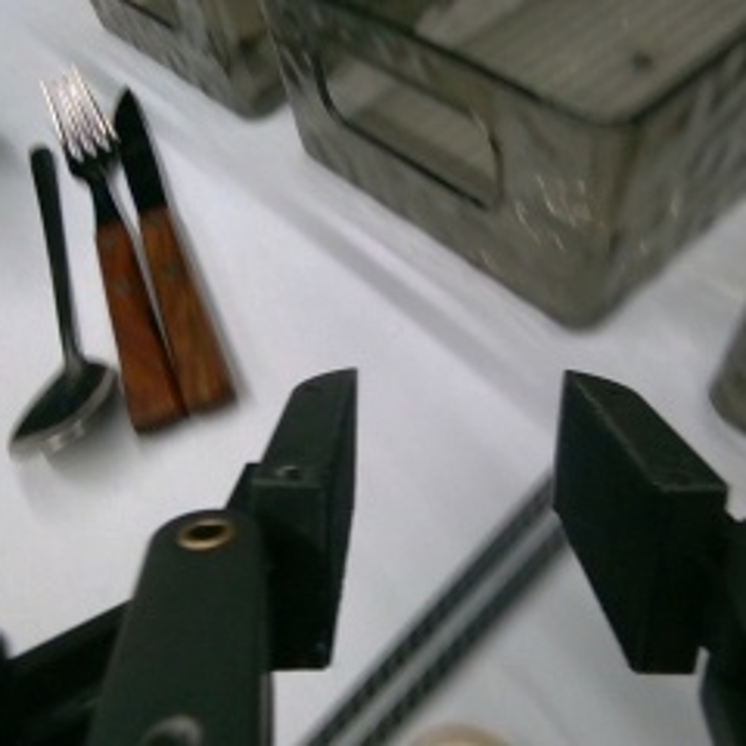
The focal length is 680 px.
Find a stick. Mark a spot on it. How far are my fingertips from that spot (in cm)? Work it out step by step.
Where the fingertips would meet: pixel (444, 412), depth: about 11.2 cm
Stick: pixel (464, 607), depth: about 16.7 cm
Forward = object depth - fingertip depth = 16.7 - 11.2 = 5.5 cm
Right of the fingertips: about 0.9 cm
Down from the fingertips: about 5.1 cm
Distance = sqrt(forward^2 + right^2 + down^2) = sqrt(5.5^2 + 0.9^2 + 5.1^2) = 7.6 cm
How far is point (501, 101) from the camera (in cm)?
16.6
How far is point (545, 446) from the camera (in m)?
0.190
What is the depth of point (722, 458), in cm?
18.0
